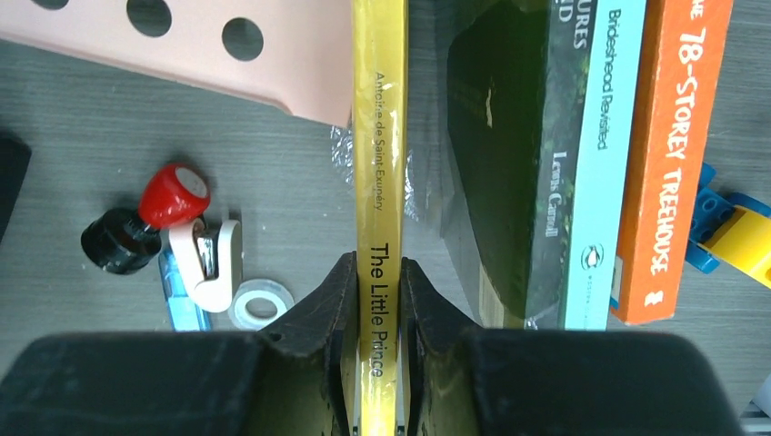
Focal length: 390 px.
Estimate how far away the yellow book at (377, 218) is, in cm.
11.0
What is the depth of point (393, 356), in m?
0.126
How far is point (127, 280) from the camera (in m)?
0.293
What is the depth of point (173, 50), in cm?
19.1
